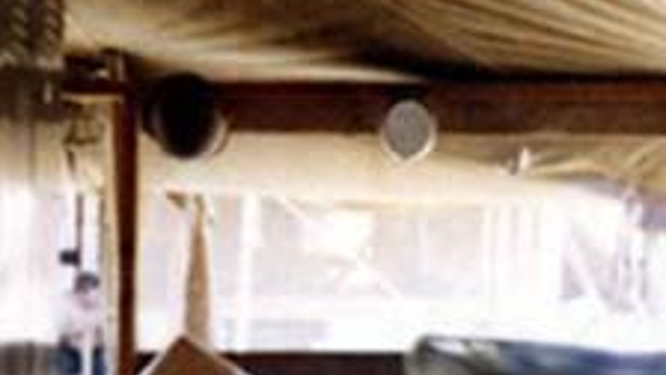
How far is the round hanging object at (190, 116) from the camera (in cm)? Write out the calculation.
Edge pixels: (183, 72), (183, 161)
Real span ≈ 28.3 cm
Span in the image = 161 - 72 = 89 px
Focal length ≈ 2500 px
Depth = focal length · real span / span in the image = 2500 · 28.3 / 89 = 794.9 cm
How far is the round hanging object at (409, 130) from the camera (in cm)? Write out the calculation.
Edge pixels: (408, 98), (408, 161)
Real span ≈ 19.9 cm
Span in the image = 161 - 98 = 63 px
Depth = focal length · real span / span in the image = 2500 · 19.9 / 63 = 789.7 cm
